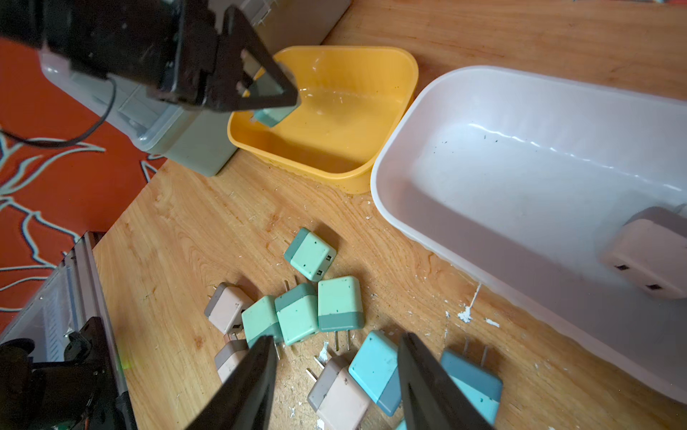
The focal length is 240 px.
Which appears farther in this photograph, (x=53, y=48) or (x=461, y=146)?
(x=461, y=146)

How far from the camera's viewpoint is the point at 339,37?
0.432 meters

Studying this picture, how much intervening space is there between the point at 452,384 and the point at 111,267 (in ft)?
1.886

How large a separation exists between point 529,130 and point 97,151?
0.694 meters

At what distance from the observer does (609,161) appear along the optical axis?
0.682 feet

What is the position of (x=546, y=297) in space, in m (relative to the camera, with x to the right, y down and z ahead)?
(0.173, 0.067, 0.197)

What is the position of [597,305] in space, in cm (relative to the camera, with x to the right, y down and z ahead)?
(20.0, 6.9, 18.4)

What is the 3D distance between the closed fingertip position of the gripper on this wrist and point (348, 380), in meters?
0.142

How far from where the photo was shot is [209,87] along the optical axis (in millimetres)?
163

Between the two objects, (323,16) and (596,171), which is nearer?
(596,171)

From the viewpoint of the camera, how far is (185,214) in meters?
0.413

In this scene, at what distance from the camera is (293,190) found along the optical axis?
13.51 inches

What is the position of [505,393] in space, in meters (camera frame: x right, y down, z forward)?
(0.132, 0.133, 0.186)

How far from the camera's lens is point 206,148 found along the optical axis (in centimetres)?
37.5

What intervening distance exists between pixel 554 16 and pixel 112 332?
29.14 inches

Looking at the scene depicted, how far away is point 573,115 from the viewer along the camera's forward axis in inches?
7.80

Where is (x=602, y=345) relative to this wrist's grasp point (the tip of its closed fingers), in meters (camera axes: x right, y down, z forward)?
(0.145, 0.019, 0.036)

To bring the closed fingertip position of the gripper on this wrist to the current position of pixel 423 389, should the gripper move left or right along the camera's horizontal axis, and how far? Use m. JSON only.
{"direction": "right", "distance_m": 0.024}

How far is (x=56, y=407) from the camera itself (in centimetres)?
29.3

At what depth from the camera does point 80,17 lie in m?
0.125

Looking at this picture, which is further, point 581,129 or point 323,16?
point 323,16

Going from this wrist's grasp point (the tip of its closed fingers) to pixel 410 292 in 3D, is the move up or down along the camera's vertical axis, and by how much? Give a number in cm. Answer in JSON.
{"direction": "down", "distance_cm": 2.6}

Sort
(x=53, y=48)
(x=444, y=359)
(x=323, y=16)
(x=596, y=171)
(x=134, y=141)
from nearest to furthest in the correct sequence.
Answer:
(x=53, y=48) → (x=444, y=359) → (x=596, y=171) → (x=134, y=141) → (x=323, y=16)

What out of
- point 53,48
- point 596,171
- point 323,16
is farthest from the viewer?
point 323,16

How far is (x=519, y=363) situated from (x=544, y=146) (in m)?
0.186

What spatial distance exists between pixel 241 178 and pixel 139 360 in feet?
0.910

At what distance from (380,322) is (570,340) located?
14.6cm
